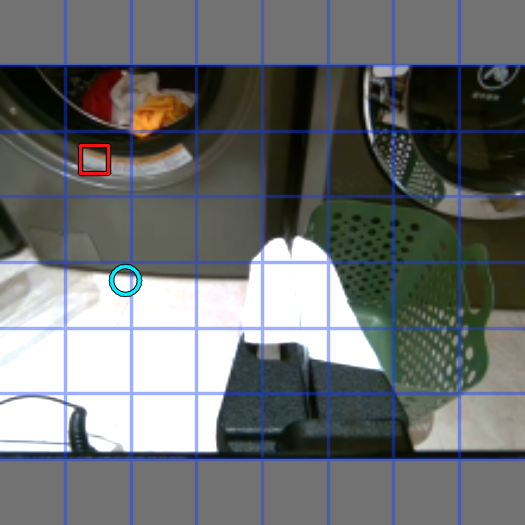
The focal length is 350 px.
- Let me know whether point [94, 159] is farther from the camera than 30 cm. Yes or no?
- yes
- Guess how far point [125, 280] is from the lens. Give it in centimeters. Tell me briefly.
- The depth of point [125, 280] is 93.3 cm.
